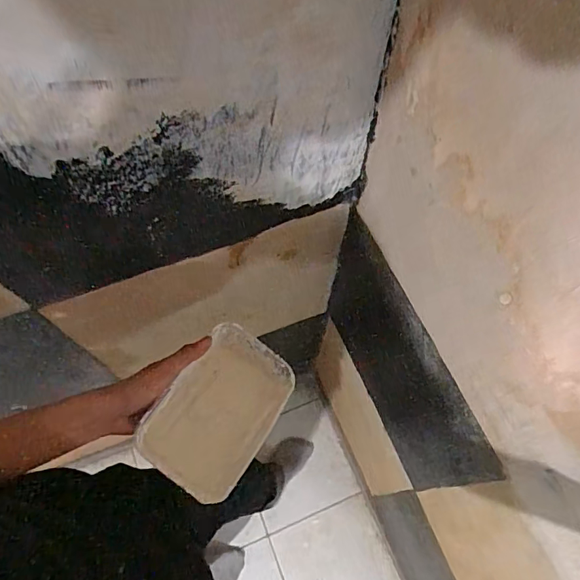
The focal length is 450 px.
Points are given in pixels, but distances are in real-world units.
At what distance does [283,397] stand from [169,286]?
23.9cm

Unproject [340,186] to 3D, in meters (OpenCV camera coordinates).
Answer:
(0.068, -0.137, 0.599)

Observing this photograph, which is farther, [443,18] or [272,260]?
[272,260]

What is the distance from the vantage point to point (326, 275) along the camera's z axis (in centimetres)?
80.4

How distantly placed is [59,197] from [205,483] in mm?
321

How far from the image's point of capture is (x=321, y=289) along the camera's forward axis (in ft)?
2.782

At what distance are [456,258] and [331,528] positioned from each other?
106.8cm

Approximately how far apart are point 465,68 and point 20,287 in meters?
0.500

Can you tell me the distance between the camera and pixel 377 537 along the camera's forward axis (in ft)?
4.043

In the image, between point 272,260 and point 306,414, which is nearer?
point 272,260

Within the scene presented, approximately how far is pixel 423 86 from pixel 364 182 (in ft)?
0.655

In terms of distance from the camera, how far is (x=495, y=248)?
383 mm

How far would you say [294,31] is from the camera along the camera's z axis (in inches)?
15.24

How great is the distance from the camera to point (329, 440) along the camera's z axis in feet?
4.354

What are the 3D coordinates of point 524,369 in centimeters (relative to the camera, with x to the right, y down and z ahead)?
(21.1, 7.2, 40.6)

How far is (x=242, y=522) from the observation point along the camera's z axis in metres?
1.228

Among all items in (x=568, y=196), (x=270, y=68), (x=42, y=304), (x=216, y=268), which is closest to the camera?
(x=568, y=196)

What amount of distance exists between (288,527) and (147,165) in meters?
1.139

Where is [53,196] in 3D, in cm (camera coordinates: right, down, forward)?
(-22.3, -8.8, 42.5)

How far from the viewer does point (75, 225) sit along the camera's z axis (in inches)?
18.34

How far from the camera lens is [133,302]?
0.636m

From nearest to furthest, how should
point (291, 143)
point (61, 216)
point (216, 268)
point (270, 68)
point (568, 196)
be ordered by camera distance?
point (568, 196) < point (270, 68) < point (61, 216) < point (291, 143) < point (216, 268)

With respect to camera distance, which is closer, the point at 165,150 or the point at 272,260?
the point at 165,150
